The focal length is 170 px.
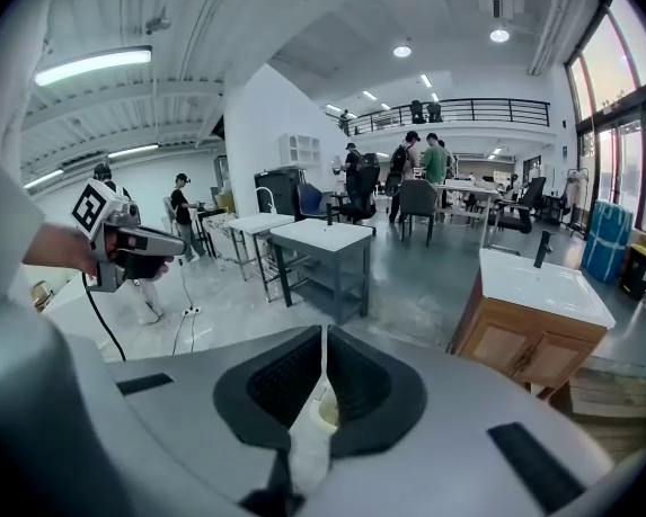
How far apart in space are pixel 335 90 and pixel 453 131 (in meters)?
4.114

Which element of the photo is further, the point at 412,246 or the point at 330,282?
the point at 412,246

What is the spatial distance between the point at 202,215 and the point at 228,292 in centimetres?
165.3

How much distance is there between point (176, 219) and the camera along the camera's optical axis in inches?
96.92

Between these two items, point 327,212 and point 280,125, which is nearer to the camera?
point 327,212

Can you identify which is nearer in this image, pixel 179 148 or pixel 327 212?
pixel 327 212

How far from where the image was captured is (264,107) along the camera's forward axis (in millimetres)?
2511

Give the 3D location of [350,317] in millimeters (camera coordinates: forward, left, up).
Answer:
(1246, -201, -442)

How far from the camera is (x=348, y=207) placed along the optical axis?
2.115 metres

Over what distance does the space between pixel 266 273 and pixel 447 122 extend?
651.8 centimetres

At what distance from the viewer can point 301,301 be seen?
1.711 metres

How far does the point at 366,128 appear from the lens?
17.780ft

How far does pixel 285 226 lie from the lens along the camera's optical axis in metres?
1.418

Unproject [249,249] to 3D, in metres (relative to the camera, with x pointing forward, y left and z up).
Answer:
(2.587, 1.160, 0.133)

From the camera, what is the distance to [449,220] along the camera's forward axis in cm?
284.7

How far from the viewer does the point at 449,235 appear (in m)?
2.124

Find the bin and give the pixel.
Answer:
(324,413)

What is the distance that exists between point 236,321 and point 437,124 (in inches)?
274.05
